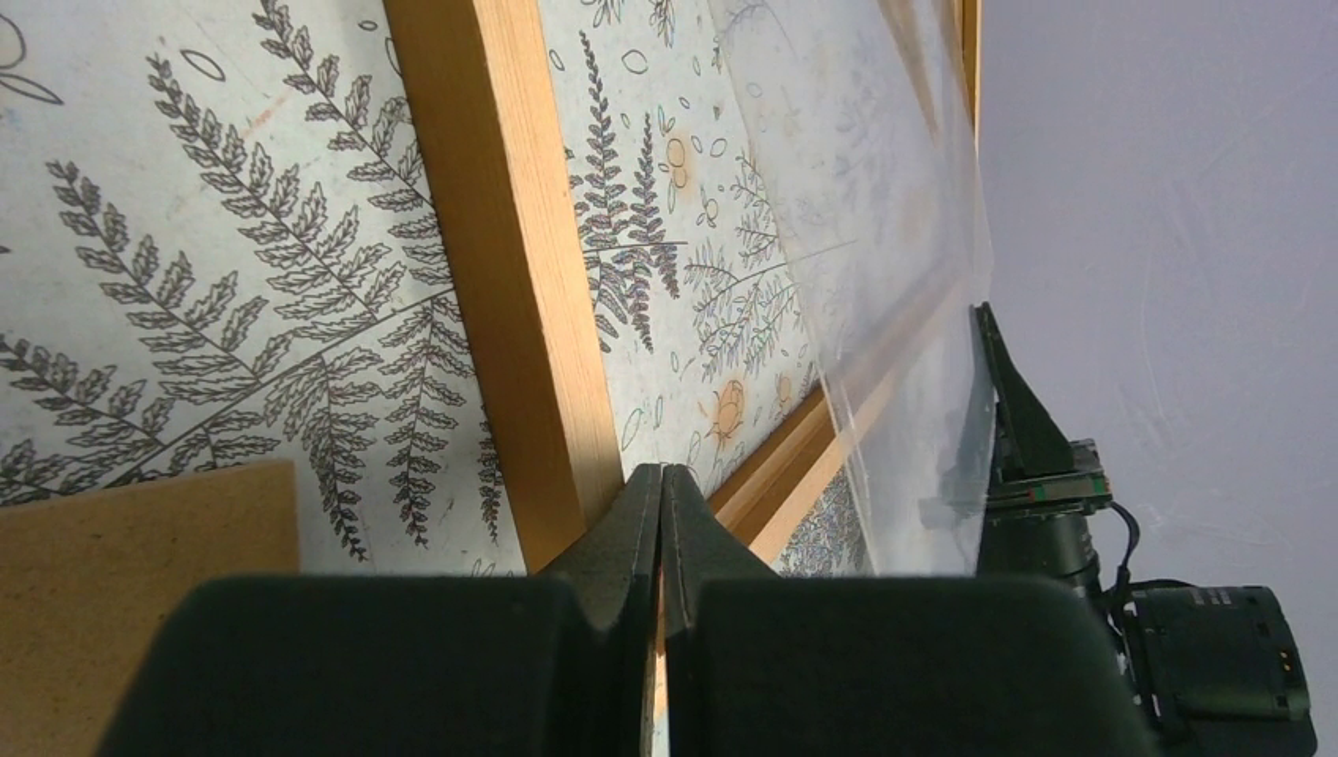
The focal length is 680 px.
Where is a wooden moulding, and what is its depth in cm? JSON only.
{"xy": [470, 48], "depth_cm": 10.7}
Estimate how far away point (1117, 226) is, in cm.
49.5
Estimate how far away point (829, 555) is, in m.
0.325
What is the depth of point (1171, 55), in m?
0.457
